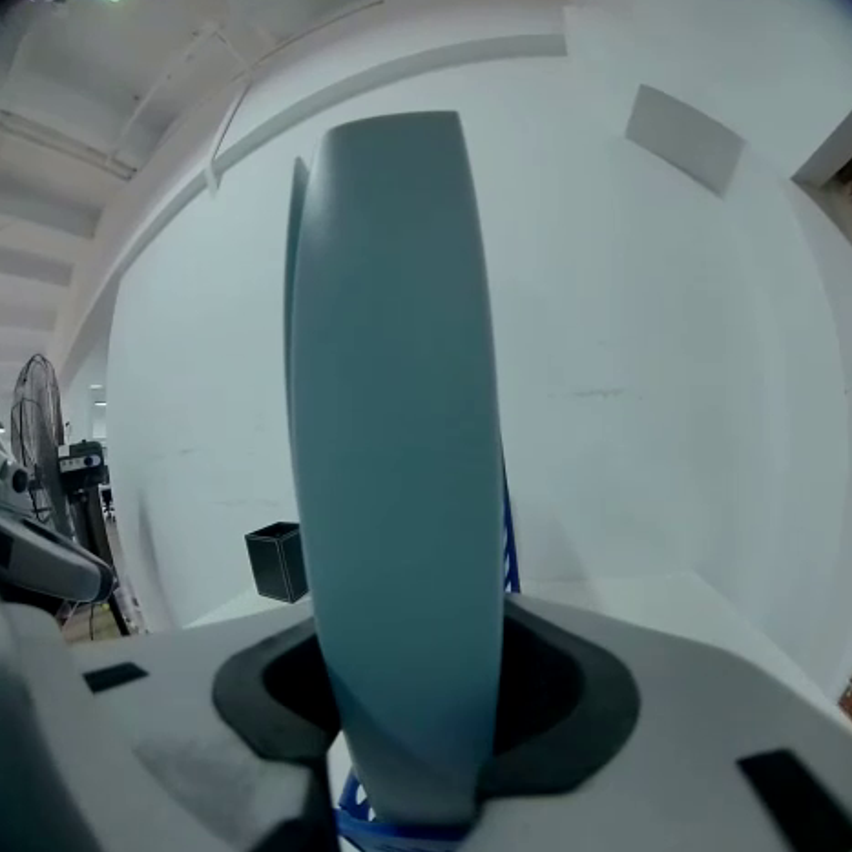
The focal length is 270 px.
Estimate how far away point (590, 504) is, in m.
0.386
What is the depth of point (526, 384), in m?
0.405
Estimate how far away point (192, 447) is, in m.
0.650
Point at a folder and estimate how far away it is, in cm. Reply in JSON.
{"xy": [394, 469], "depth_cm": 5.9}
